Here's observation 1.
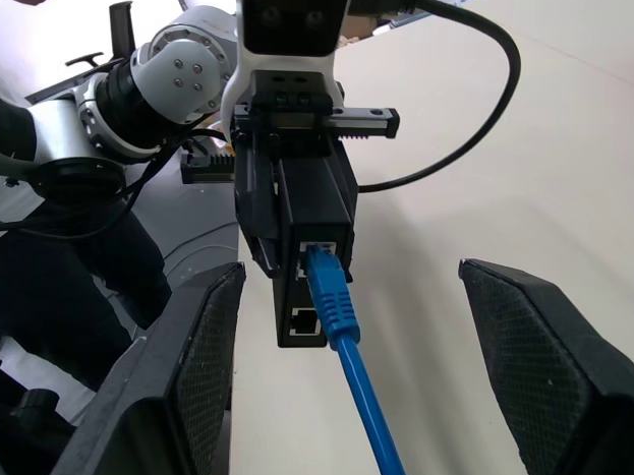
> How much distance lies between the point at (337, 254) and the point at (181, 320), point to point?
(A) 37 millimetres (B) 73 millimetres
(B)
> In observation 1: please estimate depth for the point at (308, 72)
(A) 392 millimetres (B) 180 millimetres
(B)
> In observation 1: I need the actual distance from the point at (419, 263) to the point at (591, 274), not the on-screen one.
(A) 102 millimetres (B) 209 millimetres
(A)
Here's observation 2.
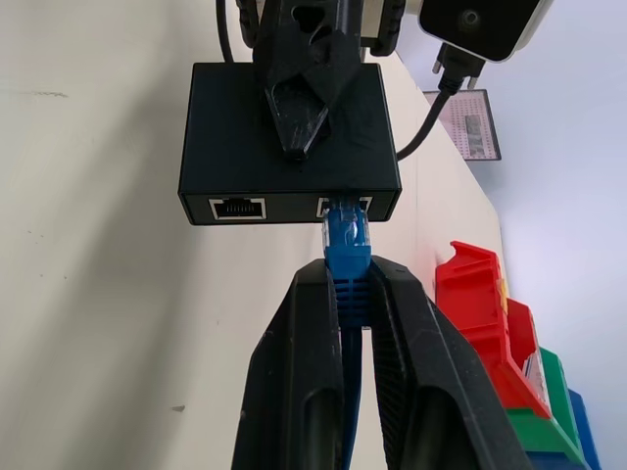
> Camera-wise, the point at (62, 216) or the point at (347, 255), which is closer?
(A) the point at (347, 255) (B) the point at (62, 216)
(A)
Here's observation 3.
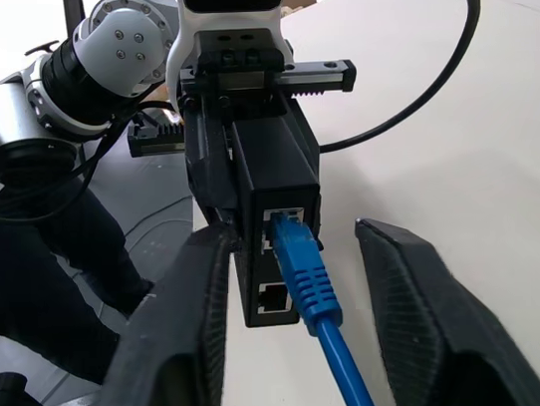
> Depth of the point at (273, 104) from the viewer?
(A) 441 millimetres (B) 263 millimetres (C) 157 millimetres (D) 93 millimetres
(C)
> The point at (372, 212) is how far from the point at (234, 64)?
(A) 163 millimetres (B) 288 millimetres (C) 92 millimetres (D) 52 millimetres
(A)
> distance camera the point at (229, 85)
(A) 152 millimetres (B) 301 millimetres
(A)
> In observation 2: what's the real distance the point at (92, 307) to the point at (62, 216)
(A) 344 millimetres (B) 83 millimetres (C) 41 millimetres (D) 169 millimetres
(C)
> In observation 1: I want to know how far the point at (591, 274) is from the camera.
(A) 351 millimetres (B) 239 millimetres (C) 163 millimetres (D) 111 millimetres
(B)
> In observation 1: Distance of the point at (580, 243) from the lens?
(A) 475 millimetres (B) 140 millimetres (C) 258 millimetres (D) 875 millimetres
(C)
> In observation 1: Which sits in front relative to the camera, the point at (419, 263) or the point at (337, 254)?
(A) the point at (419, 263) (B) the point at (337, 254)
(B)
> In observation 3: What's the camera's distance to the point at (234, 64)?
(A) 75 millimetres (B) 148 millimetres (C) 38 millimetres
(B)
